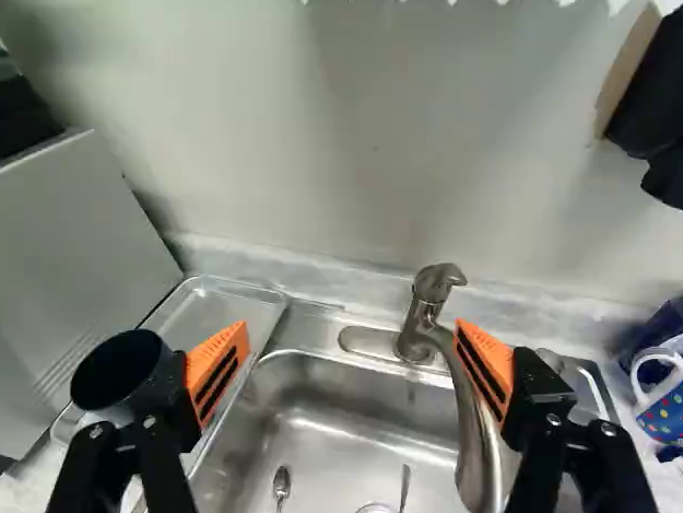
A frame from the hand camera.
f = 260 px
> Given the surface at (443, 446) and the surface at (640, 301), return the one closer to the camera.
surface at (640, 301)
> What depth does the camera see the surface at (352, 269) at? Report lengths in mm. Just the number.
482
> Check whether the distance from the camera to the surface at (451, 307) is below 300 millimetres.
no
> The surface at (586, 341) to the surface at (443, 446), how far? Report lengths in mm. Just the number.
326
